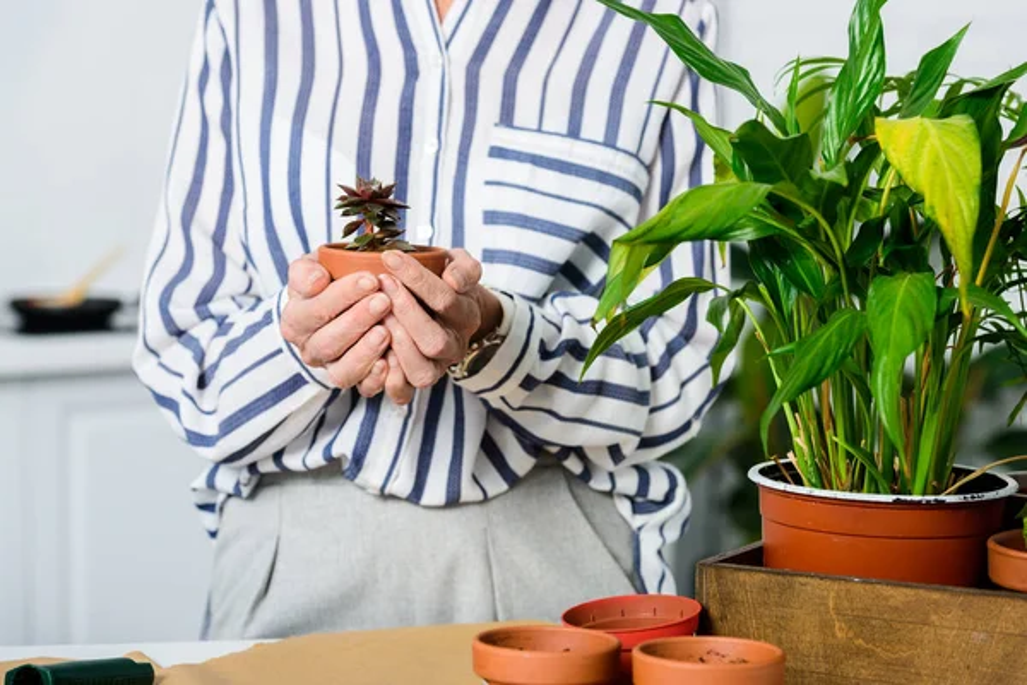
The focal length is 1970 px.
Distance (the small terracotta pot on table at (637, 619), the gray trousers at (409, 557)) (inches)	17.9
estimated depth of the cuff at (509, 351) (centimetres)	168.5
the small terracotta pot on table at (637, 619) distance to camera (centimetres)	136.7
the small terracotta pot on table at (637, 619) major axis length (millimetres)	92
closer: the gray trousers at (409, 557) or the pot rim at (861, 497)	pot rim
